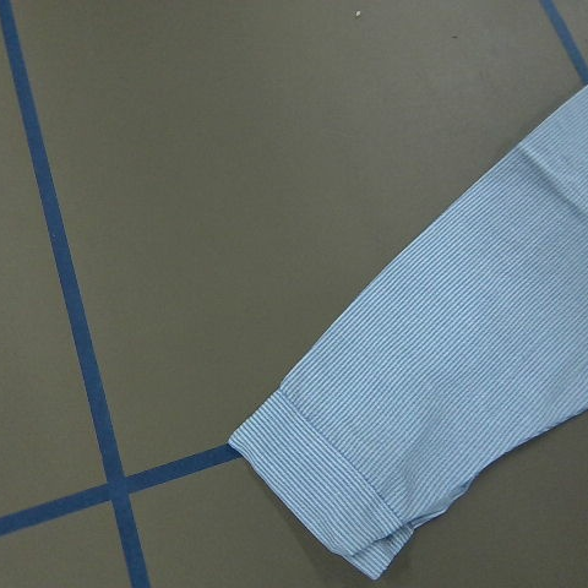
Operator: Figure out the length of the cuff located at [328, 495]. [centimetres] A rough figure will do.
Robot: Approximately 11 centimetres.
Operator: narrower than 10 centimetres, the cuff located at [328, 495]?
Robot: yes
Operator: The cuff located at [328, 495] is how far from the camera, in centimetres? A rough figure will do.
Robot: The cuff located at [328, 495] sits about 33 centimetres away.
